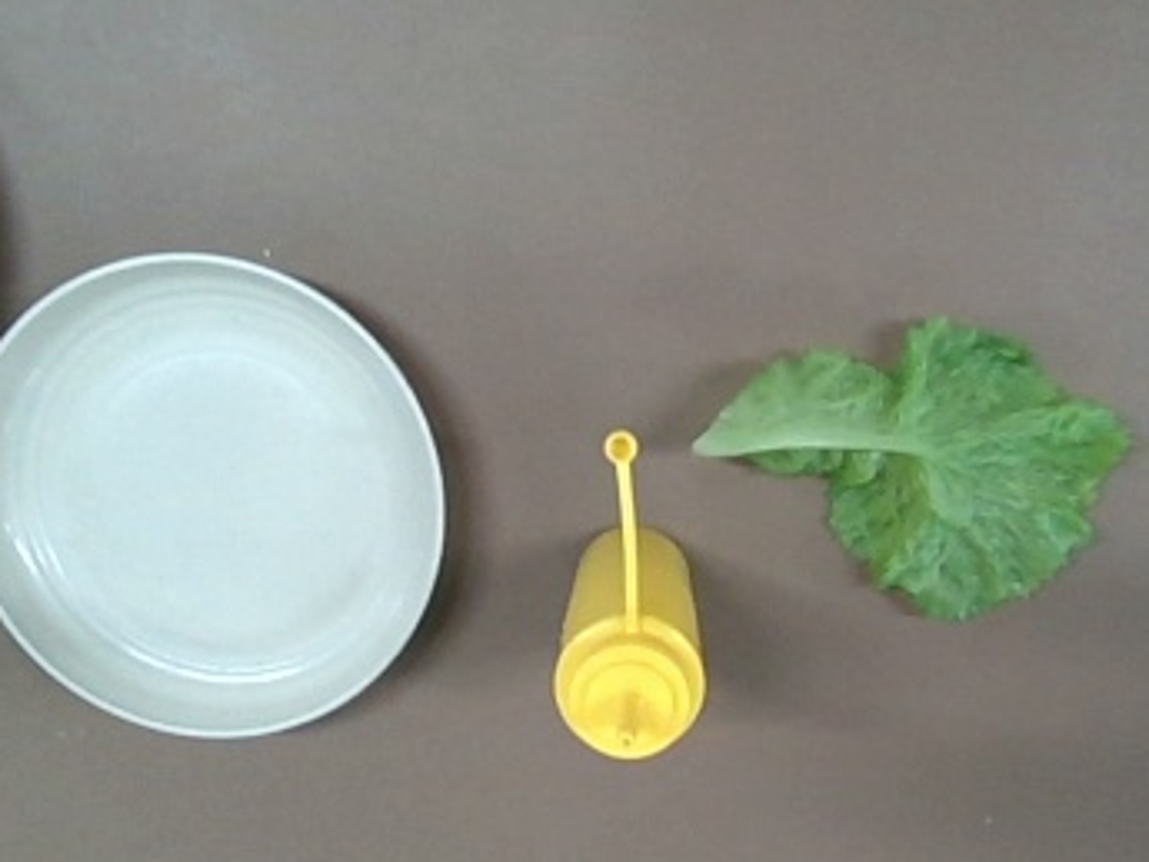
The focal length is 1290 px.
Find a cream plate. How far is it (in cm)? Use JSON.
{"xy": [198, 464], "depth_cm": 53.3}
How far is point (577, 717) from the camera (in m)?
0.403
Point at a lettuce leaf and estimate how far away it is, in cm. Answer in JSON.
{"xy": [960, 464], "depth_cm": 51.6}
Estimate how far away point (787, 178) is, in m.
0.513
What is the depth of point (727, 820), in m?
0.570
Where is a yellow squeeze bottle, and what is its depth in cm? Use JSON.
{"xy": [634, 657], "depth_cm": 39.9}
